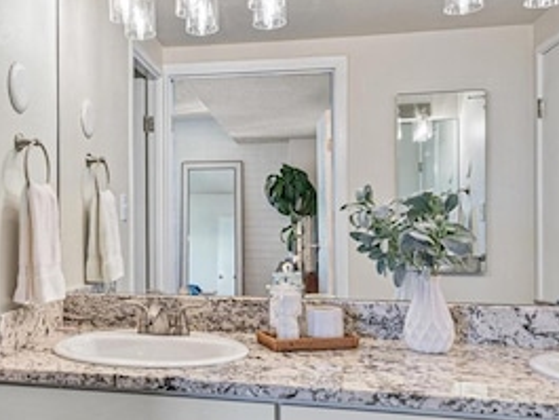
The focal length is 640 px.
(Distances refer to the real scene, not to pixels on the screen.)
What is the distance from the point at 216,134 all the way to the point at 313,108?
1.01 ft

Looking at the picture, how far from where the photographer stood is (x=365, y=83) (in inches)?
80.8

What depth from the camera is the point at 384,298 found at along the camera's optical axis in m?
2.02

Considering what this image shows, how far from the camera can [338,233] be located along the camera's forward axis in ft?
6.67

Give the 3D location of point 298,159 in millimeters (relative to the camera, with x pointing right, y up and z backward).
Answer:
(44, 156, -2024)

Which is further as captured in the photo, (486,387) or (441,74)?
(441,74)

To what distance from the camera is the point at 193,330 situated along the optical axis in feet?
6.61

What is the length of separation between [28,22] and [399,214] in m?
1.24

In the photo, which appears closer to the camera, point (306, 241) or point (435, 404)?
point (435, 404)

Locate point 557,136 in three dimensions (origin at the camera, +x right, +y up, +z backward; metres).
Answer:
(0.76, 0.21, -2.02)

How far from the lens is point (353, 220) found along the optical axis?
6.65 ft

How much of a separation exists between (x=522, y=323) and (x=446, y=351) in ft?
0.93

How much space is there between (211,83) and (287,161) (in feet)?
1.15

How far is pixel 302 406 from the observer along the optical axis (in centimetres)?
144

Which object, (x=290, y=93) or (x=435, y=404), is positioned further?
(x=290, y=93)

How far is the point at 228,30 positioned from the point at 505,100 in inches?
32.8

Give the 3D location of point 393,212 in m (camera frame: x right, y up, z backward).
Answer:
(0.31, -0.01, -1.96)

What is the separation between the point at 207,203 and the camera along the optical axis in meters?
2.05

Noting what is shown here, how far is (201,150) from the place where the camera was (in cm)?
205

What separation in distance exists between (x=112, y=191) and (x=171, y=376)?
2.76 feet

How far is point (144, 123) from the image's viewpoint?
6.81ft
